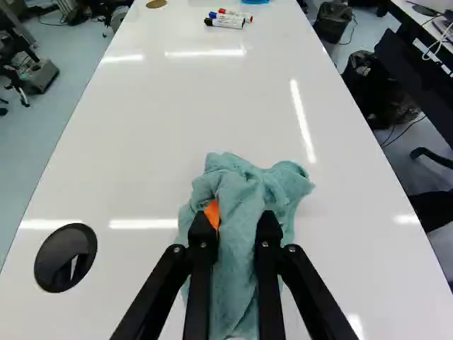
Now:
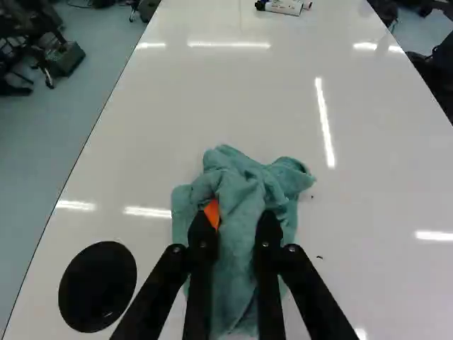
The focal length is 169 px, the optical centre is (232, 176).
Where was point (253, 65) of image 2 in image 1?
[201, 73]
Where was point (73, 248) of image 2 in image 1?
[48, 230]
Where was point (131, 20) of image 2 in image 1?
[104, 36]
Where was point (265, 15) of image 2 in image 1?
[214, 29]
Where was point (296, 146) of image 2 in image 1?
[232, 136]
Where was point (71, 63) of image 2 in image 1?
[46, 80]
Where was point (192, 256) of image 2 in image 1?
on the gripper
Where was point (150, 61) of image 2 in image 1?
[112, 75]
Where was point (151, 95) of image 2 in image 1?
[113, 104]
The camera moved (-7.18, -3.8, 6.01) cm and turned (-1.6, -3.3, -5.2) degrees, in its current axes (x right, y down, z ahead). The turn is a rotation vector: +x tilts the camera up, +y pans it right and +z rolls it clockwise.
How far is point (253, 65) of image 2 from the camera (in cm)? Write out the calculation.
In image 1: (201, 73)
Lens distortion: small
Corrected for the turn = (201, 73) rotated by (1.6, 3.3, 5.2) degrees = (220, 65)
Shift in x = 220 - 253 = -33 px
Pixels from centre = 220 - 232 = -12 px
Depth = (focal length * move right - pixels from centre * move ahead) / shift = (169 * (-7.18) - (-12) * 6.01) / (-33) = (-1213.42 - (-72.12)) / (-33) = -1141.3 / (-33) = 34.6 cm
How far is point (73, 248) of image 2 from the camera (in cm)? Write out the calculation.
In image 1: (48, 230)
Lens distortion: too large to triangulate
Depth: about 19.9 cm
